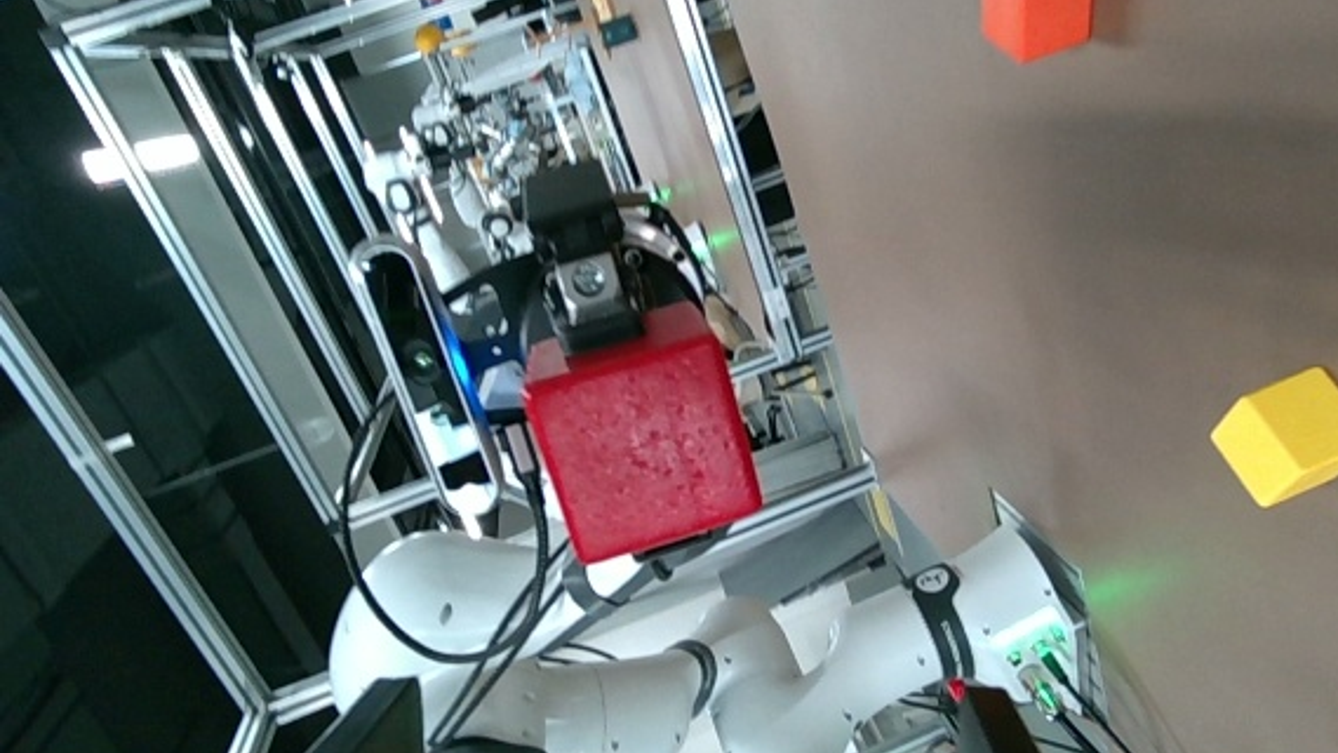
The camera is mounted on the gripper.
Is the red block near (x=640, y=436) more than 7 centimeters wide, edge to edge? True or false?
False
